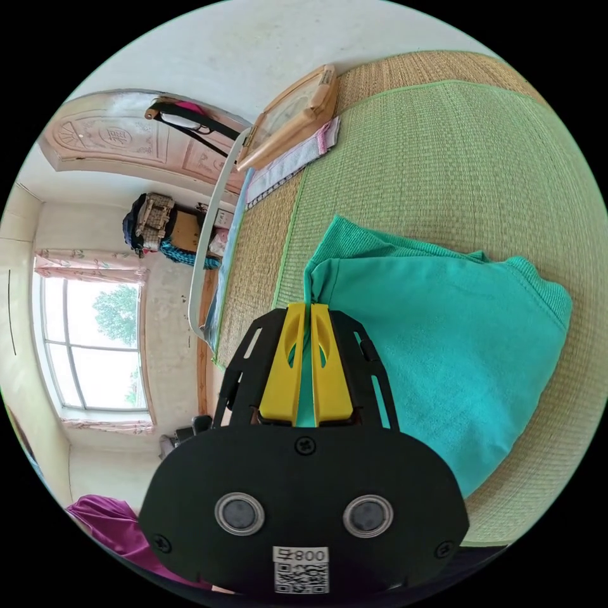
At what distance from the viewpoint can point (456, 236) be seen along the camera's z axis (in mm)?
167

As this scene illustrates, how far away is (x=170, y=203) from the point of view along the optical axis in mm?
1413

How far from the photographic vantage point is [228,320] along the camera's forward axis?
59.4cm

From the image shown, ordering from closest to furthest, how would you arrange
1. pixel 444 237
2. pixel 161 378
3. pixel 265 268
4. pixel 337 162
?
pixel 444 237 < pixel 337 162 < pixel 265 268 < pixel 161 378

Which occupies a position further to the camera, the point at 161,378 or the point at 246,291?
the point at 161,378

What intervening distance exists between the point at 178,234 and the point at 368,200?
228.1 cm

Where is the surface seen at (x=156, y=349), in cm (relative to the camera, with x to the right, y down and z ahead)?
(-258.2, 70.2, 234.6)

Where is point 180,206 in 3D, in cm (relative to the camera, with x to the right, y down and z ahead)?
(-158.8, -127.4, 166.6)

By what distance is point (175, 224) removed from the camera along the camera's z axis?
5.288ft

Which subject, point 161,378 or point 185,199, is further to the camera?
point 161,378

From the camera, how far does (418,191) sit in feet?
0.644

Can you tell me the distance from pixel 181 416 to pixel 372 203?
4479 millimetres

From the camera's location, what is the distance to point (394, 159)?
0.711 feet

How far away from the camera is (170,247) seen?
1681 millimetres

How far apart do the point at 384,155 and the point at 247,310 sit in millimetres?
502

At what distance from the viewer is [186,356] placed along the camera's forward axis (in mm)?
2753

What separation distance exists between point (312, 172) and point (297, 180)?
5.3cm

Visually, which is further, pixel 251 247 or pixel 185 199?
pixel 185 199

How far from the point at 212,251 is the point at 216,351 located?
1.719 meters

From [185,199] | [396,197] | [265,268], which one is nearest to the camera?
[396,197]

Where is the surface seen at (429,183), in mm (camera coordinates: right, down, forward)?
(175, -181, 183)

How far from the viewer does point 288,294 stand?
14.68 inches

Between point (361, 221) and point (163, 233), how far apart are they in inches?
85.00
